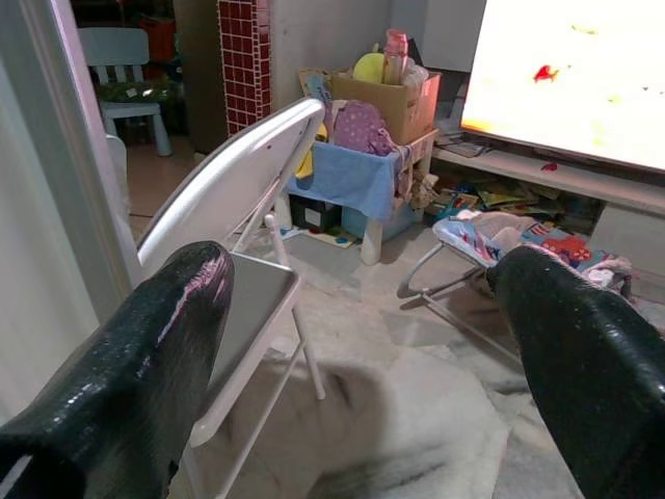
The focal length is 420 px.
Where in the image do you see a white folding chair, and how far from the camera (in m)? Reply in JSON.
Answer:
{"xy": [234, 177], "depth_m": 0.425}

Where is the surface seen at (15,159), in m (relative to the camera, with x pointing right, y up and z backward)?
(-0.196, 0.055, -0.257)

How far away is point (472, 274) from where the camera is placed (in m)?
1.476

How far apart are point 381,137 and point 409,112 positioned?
14.5 cm

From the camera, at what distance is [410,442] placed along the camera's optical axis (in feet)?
3.162

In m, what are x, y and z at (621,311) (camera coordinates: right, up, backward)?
(0.048, -0.010, -0.068)

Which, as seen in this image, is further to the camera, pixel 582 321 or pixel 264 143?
pixel 264 143

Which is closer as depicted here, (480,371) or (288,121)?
(288,121)

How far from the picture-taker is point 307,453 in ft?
3.024

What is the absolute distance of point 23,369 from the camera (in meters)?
0.283

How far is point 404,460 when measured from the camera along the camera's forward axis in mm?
928

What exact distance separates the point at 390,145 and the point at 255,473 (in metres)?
1.036

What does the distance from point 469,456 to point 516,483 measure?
0.349 feet

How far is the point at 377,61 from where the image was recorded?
1.428 meters

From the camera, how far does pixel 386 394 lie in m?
1.071

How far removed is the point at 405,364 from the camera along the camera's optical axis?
1156mm

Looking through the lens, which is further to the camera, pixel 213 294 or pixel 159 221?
pixel 159 221

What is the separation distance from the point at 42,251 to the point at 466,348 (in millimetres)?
1137
